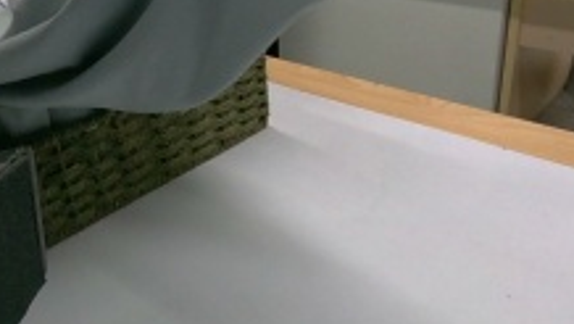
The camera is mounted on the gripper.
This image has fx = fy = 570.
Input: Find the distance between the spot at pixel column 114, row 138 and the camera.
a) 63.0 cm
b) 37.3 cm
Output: b
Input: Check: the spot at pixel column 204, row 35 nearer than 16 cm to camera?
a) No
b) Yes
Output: a
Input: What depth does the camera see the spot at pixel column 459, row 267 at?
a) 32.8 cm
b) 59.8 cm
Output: a
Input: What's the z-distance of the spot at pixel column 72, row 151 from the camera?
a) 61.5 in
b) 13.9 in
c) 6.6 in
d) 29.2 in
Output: b
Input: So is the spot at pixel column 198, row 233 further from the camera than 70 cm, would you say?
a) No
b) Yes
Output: a
